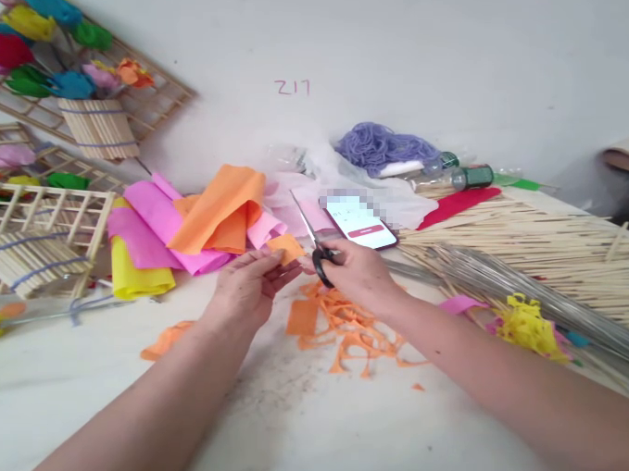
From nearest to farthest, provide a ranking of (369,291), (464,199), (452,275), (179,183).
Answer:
(369,291)
(452,275)
(464,199)
(179,183)

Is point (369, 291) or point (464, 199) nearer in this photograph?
point (369, 291)

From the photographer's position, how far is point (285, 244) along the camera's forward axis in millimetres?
336

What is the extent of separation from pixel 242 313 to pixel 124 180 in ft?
1.586

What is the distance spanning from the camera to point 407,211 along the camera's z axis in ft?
1.549

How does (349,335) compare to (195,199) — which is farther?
(195,199)

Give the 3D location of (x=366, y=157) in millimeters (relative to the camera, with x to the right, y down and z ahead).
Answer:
(104, -206, 564)

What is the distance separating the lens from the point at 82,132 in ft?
1.511

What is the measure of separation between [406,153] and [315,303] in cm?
42.3

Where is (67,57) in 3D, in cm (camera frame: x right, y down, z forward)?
(-34.2, -33.2, 42.2)

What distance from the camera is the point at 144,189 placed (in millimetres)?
515

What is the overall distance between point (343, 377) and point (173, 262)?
29.8 centimetres

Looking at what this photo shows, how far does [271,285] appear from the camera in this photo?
0.339 metres

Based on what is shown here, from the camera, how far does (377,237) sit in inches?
17.75

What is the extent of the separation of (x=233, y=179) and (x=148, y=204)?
5.76 inches

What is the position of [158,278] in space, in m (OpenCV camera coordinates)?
(-0.200, 0.074, 0.391)

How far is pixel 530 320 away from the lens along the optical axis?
0.889ft

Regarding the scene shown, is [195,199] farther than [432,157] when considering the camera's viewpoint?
No

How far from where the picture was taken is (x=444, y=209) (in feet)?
1.642

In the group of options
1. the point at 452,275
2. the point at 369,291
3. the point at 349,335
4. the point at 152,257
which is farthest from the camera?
the point at 152,257

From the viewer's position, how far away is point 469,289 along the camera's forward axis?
13.87 inches

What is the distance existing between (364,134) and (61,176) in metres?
0.510

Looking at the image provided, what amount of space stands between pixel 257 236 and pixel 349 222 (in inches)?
5.85
